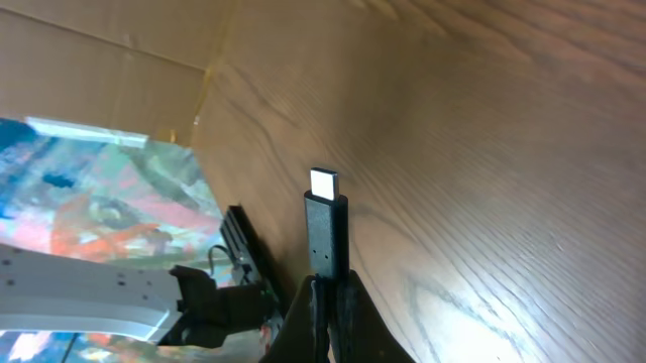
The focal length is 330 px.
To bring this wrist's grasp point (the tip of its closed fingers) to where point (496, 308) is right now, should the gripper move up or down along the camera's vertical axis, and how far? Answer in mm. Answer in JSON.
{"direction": "down", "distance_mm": 67}

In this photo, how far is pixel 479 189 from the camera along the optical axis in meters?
0.278

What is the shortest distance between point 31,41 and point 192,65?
293mm

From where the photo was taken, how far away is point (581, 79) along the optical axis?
0.231 metres

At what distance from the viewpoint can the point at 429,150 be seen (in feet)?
1.047

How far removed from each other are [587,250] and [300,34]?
17.97 inches

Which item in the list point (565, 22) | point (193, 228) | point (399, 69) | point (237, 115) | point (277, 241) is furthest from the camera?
point (193, 228)

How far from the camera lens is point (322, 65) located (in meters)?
0.463

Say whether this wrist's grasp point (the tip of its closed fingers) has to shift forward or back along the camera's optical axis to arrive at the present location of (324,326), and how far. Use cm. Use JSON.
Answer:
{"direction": "back", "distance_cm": 2.5}

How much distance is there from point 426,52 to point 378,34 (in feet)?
0.263

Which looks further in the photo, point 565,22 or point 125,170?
point 125,170

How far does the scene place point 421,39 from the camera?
0.338 m

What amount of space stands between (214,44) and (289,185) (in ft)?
1.580

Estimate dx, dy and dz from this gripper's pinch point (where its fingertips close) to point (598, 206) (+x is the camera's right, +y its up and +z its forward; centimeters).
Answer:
(18.6, 1.7, 12.2)

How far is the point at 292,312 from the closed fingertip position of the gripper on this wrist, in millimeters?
22

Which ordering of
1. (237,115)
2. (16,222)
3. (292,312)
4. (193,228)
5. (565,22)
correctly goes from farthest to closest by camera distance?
(193,228) → (16,222) → (237,115) → (565,22) → (292,312)

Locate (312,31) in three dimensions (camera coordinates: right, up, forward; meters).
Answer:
(-0.011, 0.223, 0.490)

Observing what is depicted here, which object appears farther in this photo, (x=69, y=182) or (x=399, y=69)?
(x=69, y=182)

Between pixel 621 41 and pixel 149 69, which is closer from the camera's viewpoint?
pixel 621 41

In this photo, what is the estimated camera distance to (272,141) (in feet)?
1.798

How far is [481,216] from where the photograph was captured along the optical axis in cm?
27.5

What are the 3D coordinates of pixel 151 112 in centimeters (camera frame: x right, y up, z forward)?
(-41.2, 16.6, 80.0)

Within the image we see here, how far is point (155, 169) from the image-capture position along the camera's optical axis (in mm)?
896

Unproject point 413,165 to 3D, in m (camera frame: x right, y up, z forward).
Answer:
(0.095, 0.014, 0.332)

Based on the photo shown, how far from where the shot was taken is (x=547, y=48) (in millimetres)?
249

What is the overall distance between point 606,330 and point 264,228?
16.91 inches

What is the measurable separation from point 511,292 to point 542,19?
21.5 centimetres
